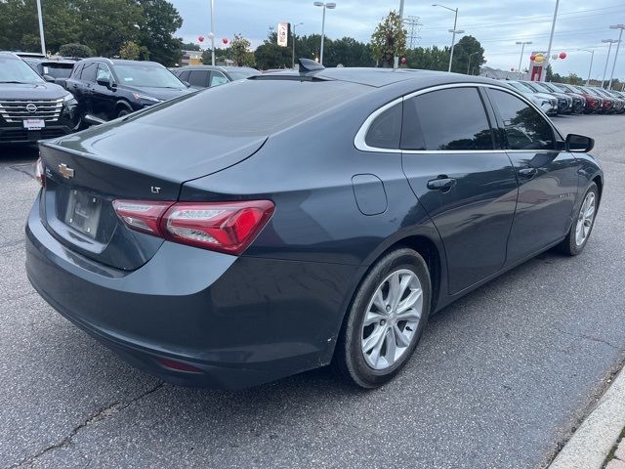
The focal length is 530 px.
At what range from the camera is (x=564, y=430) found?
2.60m

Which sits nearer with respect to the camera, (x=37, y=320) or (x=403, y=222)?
(x=403, y=222)

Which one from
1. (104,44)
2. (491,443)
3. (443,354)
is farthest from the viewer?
(104,44)

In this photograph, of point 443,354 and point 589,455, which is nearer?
point 589,455

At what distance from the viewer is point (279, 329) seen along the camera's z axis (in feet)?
7.42

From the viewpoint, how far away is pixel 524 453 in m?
2.43

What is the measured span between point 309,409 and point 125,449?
877 mm

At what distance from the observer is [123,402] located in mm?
2652

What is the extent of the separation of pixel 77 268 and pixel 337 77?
1880mm

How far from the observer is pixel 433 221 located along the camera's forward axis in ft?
9.36

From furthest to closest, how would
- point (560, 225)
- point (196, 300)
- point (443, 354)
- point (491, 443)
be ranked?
1. point (560, 225)
2. point (443, 354)
3. point (491, 443)
4. point (196, 300)

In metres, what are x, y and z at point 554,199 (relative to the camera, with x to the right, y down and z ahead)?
(1.93, -0.28, 4.21)

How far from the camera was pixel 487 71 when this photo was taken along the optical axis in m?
72.0

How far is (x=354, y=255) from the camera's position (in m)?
2.42

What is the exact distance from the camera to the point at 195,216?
209 cm

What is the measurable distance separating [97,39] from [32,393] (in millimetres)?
69216

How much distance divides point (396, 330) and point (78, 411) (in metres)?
1.66

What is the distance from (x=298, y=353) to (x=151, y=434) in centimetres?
79

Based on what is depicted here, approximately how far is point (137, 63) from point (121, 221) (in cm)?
974

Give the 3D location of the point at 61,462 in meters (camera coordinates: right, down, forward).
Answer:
(-1.07, 0.97, 2.24)

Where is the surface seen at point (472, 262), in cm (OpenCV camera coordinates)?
(101, 18, 333)

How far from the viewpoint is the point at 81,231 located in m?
2.52

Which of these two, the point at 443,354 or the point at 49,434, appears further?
the point at 443,354
